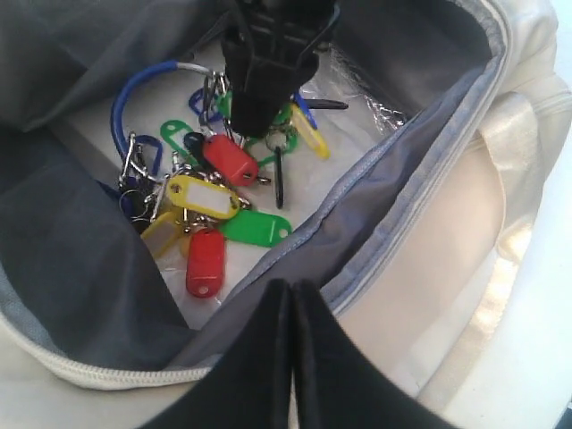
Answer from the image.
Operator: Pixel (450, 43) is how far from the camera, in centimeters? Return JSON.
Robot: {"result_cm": 32.0}
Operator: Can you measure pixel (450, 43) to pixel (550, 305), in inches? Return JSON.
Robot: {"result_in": 8.7}
